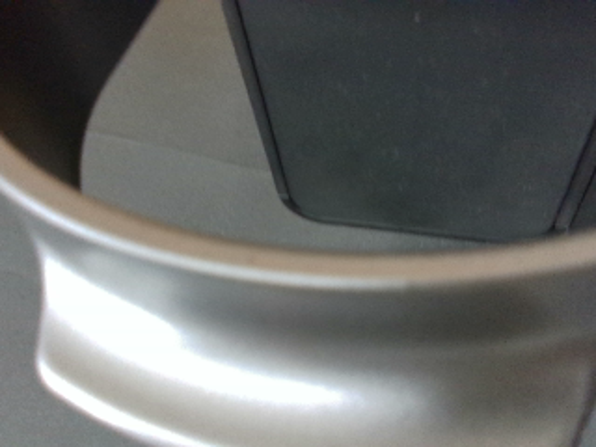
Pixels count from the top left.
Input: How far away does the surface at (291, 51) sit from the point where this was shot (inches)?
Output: 7 inches
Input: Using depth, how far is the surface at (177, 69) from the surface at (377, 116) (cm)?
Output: 33 centimetres
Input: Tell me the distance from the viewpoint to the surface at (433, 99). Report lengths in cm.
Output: 19 centimetres
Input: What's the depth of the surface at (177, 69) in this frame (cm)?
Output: 48 centimetres
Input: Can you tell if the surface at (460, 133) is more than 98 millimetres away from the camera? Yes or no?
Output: yes
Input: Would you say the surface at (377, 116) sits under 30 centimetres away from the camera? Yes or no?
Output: yes
